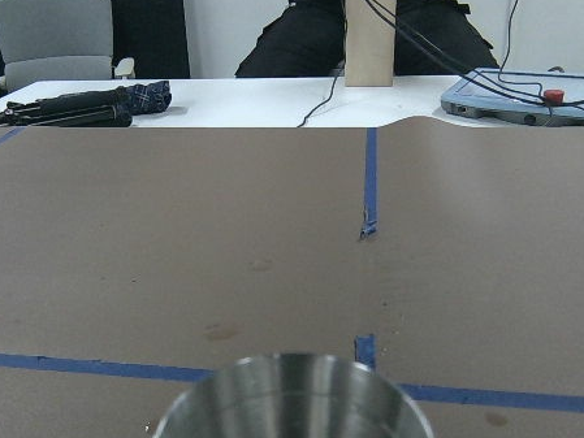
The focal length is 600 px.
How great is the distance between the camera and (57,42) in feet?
7.357

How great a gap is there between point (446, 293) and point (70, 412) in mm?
213

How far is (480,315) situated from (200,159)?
0.322 m

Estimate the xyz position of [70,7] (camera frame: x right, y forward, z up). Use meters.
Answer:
(-0.816, 2.208, 0.783)

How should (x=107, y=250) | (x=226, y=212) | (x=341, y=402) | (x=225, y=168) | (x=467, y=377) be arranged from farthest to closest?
(x=225, y=168) → (x=226, y=212) → (x=107, y=250) → (x=467, y=377) → (x=341, y=402)

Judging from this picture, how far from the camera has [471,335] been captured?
1.043 feet

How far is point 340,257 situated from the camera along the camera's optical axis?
39.5 cm

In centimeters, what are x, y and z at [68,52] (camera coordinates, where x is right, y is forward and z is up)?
(-84.7, 226.1, 63.1)

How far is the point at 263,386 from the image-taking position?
120 millimetres

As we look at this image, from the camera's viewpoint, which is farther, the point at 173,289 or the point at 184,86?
the point at 184,86

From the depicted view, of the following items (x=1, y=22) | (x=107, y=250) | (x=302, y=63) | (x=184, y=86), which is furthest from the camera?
(x=1, y=22)

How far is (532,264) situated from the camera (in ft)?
1.252

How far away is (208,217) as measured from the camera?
0.456m

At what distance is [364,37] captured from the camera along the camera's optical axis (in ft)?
3.861

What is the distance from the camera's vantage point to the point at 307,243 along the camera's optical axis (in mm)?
413

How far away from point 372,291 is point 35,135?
47.1 cm

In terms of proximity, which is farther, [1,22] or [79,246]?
[1,22]

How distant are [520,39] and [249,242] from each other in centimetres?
227.0

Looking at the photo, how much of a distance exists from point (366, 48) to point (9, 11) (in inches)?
62.98

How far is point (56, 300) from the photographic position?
1.168 feet

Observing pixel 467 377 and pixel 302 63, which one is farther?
pixel 302 63

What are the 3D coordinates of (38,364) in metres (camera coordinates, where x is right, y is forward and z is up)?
(-0.130, 0.302, -0.075)

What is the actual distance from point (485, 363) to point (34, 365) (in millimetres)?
226
